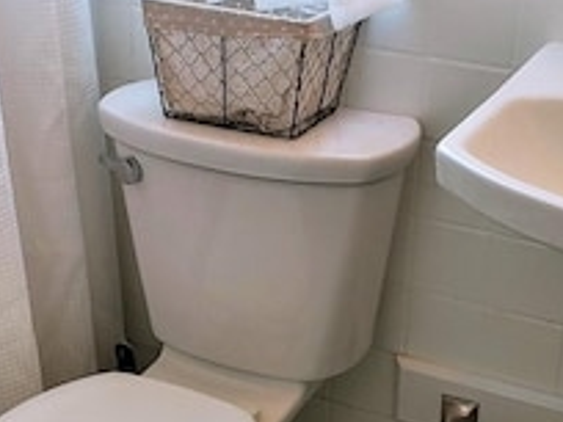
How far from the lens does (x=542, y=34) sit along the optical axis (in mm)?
1537

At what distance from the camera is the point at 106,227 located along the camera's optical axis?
186cm

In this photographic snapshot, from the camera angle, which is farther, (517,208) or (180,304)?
(180,304)

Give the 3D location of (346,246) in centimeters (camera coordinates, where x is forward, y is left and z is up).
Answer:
(160, -8, -4)

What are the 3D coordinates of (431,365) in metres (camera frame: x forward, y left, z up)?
(1.77, -0.21, -0.21)

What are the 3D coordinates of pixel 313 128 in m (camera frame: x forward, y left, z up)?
(1.61, -0.04, 0.10)

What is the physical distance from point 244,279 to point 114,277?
34 cm

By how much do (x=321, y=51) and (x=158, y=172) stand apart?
26 cm

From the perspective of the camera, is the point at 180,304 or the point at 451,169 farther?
the point at 180,304

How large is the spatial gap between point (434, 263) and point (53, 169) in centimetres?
52

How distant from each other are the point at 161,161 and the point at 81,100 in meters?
0.18

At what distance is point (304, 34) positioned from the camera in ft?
4.97

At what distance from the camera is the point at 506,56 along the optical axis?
5.13 feet

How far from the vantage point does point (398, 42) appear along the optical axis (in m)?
1.62

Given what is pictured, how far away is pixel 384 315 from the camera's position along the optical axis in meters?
1.78

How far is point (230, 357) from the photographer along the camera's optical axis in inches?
67.3

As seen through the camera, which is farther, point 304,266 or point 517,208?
point 304,266

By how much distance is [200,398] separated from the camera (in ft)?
5.22

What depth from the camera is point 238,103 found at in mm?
1577

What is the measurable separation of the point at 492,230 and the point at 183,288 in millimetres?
407

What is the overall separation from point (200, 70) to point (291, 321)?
0.34 m
